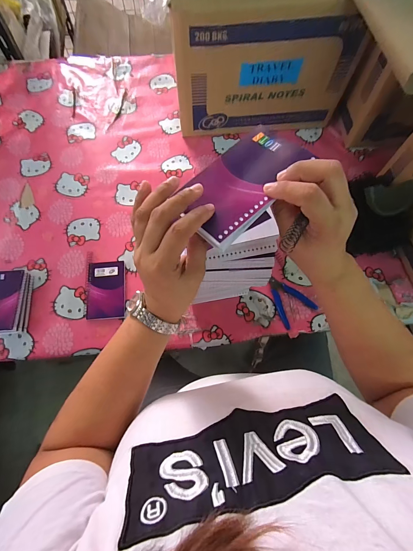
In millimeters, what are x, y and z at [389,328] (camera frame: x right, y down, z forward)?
(216, 63, 326)

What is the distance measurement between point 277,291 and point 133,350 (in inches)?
15.51

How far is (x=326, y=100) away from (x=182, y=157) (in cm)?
38.8

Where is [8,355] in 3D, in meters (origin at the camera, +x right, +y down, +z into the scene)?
(-0.403, 0.163, 0.553)

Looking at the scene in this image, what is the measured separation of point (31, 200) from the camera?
0.687 m

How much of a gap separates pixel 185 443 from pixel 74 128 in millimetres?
849

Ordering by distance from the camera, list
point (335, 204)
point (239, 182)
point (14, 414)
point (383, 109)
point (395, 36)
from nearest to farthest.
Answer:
1. point (335, 204)
2. point (239, 182)
3. point (395, 36)
4. point (383, 109)
5. point (14, 414)

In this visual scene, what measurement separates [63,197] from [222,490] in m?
0.709

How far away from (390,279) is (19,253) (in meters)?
0.854

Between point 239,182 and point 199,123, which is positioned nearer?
point 239,182

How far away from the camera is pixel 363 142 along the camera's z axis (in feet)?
2.447

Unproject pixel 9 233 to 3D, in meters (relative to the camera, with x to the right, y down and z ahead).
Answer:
(-0.471, -0.099, 0.658)

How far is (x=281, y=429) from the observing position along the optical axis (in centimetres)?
23.9

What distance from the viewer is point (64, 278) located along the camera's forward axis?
617mm

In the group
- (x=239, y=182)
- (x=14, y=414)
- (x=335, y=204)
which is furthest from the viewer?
(x=14, y=414)

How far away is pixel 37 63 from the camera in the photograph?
2.807 ft

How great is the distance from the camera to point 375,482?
0.624 ft

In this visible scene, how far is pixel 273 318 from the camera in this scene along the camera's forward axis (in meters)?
0.587

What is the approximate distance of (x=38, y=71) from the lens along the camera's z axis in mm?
851

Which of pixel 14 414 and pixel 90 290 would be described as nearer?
pixel 90 290

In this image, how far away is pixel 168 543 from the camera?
6.41 inches

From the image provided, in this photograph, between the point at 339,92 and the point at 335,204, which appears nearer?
the point at 335,204

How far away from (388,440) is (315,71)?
28.52 inches
